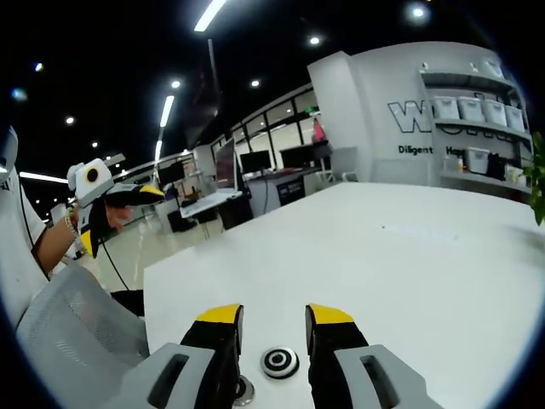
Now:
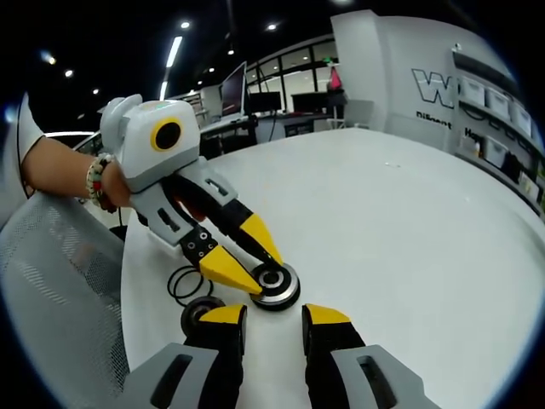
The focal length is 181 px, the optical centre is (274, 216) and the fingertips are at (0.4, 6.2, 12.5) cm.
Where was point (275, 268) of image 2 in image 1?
[280, 352]
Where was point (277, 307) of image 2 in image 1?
[282, 377]
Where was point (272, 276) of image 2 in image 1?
[278, 357]
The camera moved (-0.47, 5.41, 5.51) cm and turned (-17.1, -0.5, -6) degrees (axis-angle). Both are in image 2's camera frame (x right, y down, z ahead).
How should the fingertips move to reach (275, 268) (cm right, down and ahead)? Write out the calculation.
Same point in image 1: (280, 352)
Lens distortion: too large to triangulate
Depth ~ 14.4 cm
Right of the camera ~ 0.1 cm
Down from the camera ~ 4.3 cm
From the fingertips = (right, down, depth) - fingertips = (0.1, 4.3, 14.4) - (0.4, 6.2, 12.5) = (-0.3, -1.9, 1.9) cm
Between the fingers? no
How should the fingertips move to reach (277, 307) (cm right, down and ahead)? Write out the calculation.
Same point in image 1: (282, 377)
Lens distortion: too large to triangulate
Depth ~ 12.8 cm
Right of the camera ~ 0.2 cm
Down from the camera ~ 7.0 cm
From the fingertips = (right, down, depth) - fingertips = (0.2, 7.0, 12.8) - (0.4, 6.2, 12.5) = (-0.2, 0.8, 0.3) cm
Between the fingers? yes
